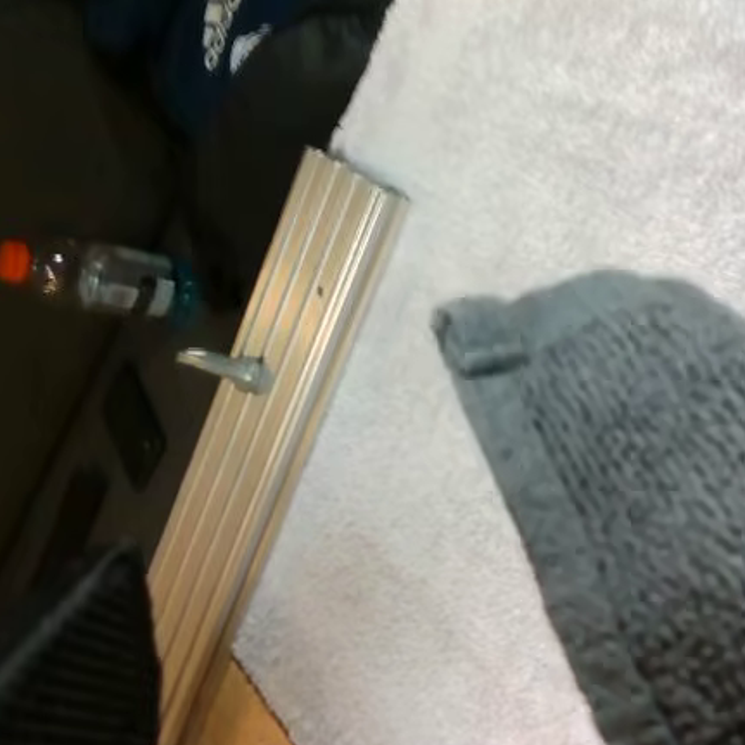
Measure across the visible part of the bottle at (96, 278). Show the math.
True span ≈ 6.8 cm
Opposite edges: (92, 309), (102, 244)
Span in the image = √((102 − 92)² + (309 − 244)²) = 66 px
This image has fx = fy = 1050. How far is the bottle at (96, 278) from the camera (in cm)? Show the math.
Distance from the camera = focal length × true span / span in the image = 1050 × 6.8 / 66 = 108.2 cm
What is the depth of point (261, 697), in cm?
53.3
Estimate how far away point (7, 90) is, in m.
1.043
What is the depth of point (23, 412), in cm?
122.6
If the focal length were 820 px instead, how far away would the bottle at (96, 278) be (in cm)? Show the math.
Distance from the camera = focal length × true span / span in the image = 820 × 6.8 / 66 = 84.5 cm
